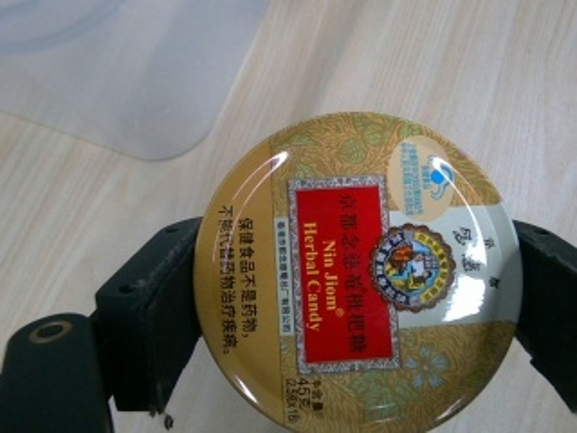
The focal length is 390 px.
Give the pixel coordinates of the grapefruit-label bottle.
no grapefruit-label bottle visible
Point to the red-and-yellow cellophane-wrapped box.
can't see any red-and-yellow cellophane-wrapped box
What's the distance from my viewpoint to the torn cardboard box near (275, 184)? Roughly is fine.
no torn cardboard box in view
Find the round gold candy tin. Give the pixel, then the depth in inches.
(357, 271), 3 inches
